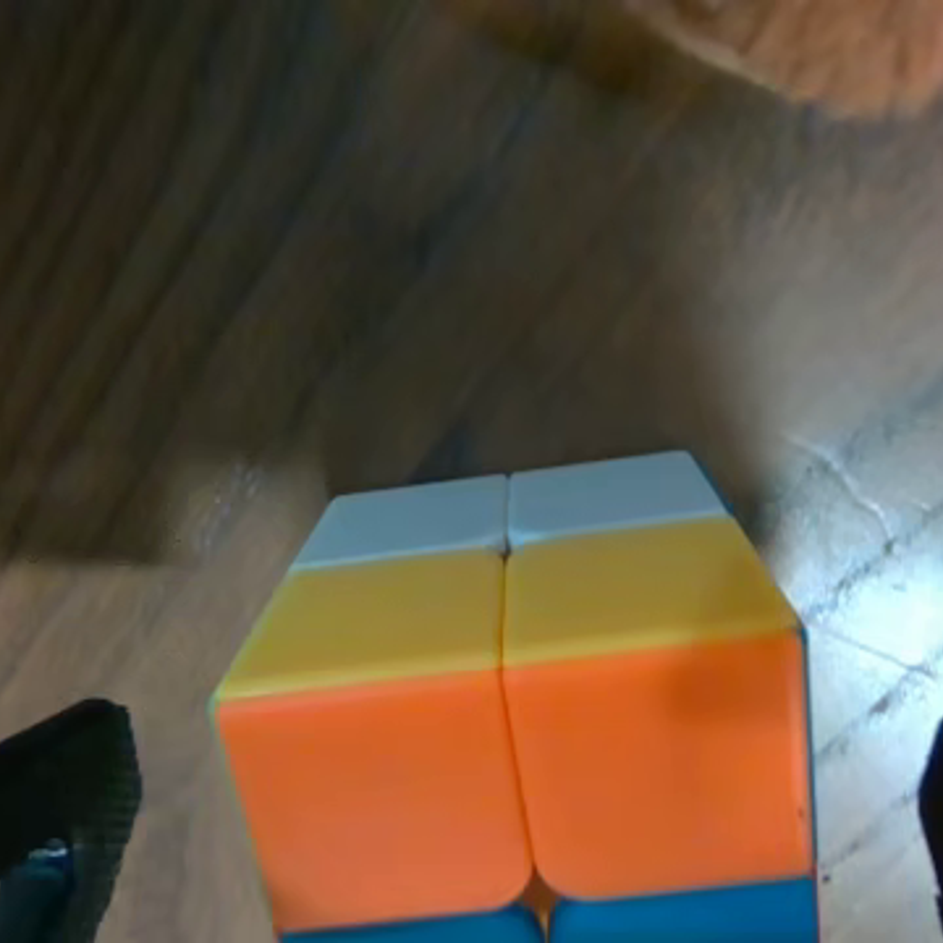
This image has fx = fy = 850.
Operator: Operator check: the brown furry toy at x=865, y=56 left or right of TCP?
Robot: right
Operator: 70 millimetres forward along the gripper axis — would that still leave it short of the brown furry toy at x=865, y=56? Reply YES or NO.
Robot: NO
